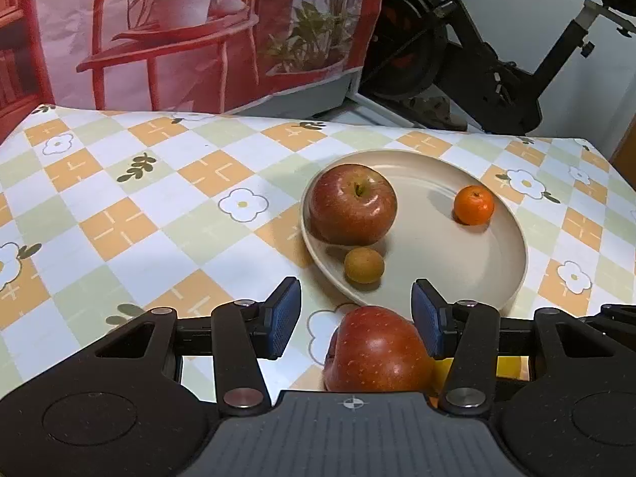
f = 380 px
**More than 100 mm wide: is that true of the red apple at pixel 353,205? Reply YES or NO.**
NO

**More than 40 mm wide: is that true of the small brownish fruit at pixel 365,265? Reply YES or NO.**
NO

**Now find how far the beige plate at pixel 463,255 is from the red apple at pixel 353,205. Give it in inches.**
5 in

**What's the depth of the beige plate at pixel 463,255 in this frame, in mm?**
318 mm

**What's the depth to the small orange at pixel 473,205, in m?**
0.33 m

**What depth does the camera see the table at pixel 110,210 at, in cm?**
28 cm

